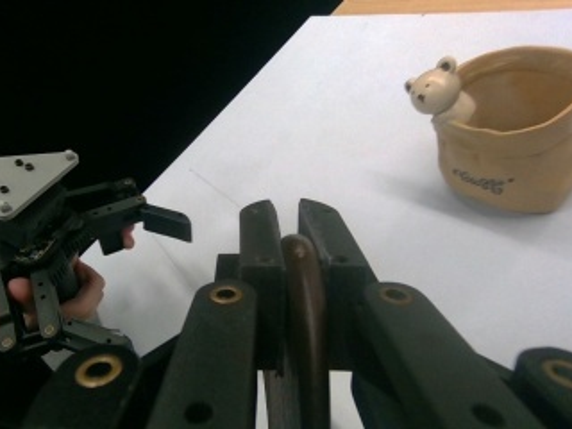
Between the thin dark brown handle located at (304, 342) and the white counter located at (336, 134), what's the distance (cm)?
35 centimeters.
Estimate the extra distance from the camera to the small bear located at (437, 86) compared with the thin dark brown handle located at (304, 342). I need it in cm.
15 centimeters.
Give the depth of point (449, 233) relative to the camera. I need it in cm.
28 centimeters.
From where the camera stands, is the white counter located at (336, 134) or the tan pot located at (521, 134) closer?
The tan pot.
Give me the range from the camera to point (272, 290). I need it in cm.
8 centimeters.
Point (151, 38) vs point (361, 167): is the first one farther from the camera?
Yes.
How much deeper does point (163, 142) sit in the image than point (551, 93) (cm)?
90 centimeters.
